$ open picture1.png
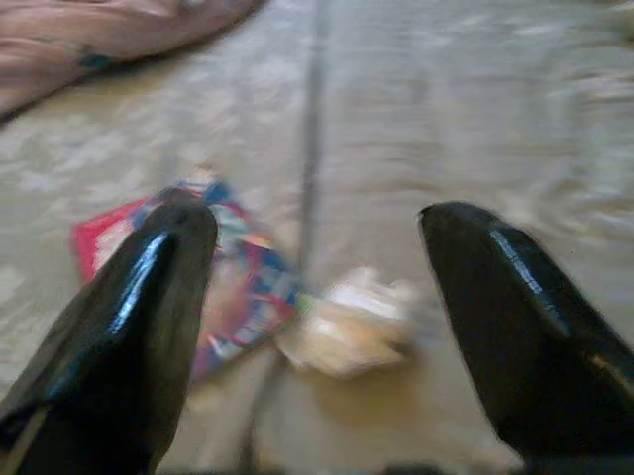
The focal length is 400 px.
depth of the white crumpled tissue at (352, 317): 25.0 cm
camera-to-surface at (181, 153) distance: 44.6 cm
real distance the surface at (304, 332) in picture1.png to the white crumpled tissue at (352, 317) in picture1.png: 4.0 cm
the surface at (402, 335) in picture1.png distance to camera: 24.6 cm
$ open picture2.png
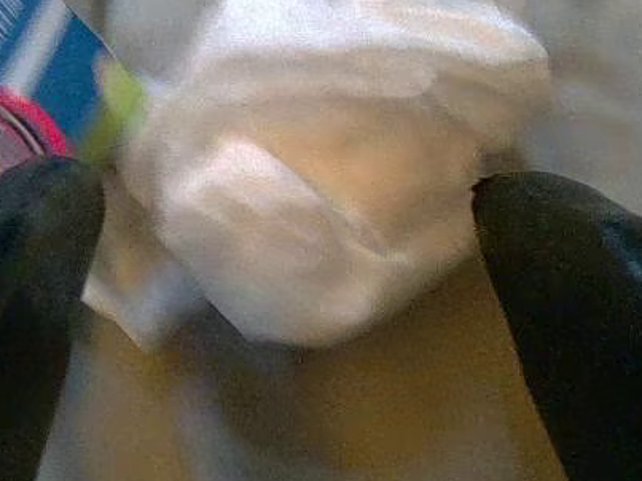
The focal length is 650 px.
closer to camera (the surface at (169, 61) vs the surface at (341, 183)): the surface at (341, 183)
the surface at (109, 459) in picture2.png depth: 9.9 cm
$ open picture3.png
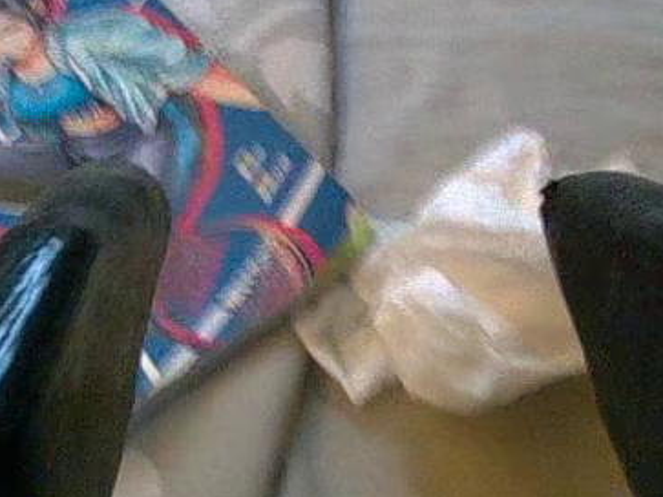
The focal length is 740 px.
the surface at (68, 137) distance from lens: 23.7 cm
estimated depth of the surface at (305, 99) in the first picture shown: 49.5 cm
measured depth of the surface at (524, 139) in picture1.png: 41.7 cm
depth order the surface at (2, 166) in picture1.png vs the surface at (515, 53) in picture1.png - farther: the surface at (515, 53) in picture1.png
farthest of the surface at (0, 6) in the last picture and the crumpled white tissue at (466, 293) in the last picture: the surface at (0, 6) in the last picture
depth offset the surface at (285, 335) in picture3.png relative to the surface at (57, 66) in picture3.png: -5.6 cm
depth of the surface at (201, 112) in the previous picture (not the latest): 9.8 cm
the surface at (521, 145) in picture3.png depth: 20.1 cm
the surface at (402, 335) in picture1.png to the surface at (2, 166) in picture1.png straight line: 49.2 cm
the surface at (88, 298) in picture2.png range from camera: 10.4 cm
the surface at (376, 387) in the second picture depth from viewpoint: 10.4 cm
